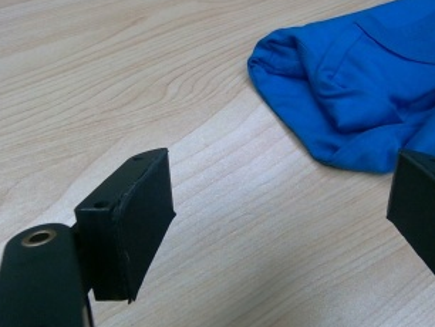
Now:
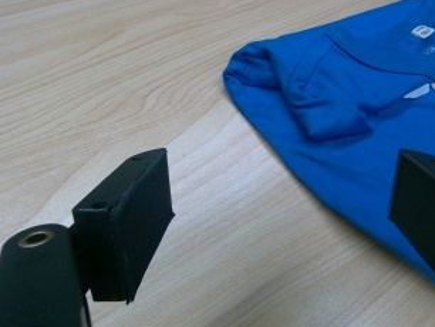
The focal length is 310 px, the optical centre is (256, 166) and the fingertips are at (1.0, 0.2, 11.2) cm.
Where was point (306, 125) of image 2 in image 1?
[334, 116]
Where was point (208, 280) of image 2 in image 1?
[231, 275]
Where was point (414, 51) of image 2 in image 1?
out of view
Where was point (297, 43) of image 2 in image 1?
[326, 31]
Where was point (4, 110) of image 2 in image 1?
[26, 95]
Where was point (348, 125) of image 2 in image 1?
[379, 117]
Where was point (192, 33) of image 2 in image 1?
[216, 20]
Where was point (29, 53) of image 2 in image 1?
[50, 38]
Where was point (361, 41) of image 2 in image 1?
[392, 31]
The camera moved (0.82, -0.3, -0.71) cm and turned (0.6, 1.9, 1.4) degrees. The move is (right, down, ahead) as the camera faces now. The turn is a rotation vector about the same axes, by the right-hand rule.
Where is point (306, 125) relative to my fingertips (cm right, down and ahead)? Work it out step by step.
Match in image 1: (334, 116)
Lens distortion: small
Corrected for the turn = (334, 116) rotated by (-0.6, -1.9, -1.4) degrees = (322, 118)
Parallax in x = 322 - 306 = 16 px
Pixels from centre = 322 - 256 = 66 px
Depth = (focal length × move right - pixels from centre × move ahead) / parallax = (310 × 0.82 - 66 × (-0.71)) / 16 = (254.2 - (-46.86)) / 16 = 301.06 / 16 = 18.8 cm
Right of the camera = (x - centre x) × depth / focal length = (306 - 256) × 18.8 / 310 = 3.0 cm
Down from the camera = (y - centre y) × depth / focal length = (125 - 166) × 18.8 / 310 = -2.5 cm
Offset = (right, down, depth) - fingertips = (3.0, -2.5, 18.8) - (1.0, 0.2, 11.2) = (2.0, -2.7, 7.6) cm
Would closing now pinch that exact spot? no
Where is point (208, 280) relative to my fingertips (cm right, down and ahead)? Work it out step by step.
Match in image 1: (231, 275)
Lens distortion: small
Corrected for the turn = (231, 275) rotated by (-0.6, -1.9, -1.4) degrees = (223, 280)
Parallax in x = 223 - 208 = 15 px
Pixels from centre = 223 - 256 = -33 px
Depth = (focal length × move right - pixels from centre × move ahead) / parallax = (310 × 0.82 - (-33) × (-0.71)) / 15 = (254.2 - 23.43) / 15 = 230.77 / 15 = 15.4 cm
Right of the camera = (x - centre x) × depth / focal length = (208 - 256) × 15.4 / 310 = -2.4 cm
Down from the camera = (y - centre y) × depth / focal length = (280 - 166) × 15.4 / 310 = 5.7 cm
Offset = (right, down, depth) - fingertips = (-2.4, 5.7, 15.4) - (1.0, 0.2, 11.2) = (-3.4, 5.5, 4.2) cm
Would closing now pinch that exact spot? no
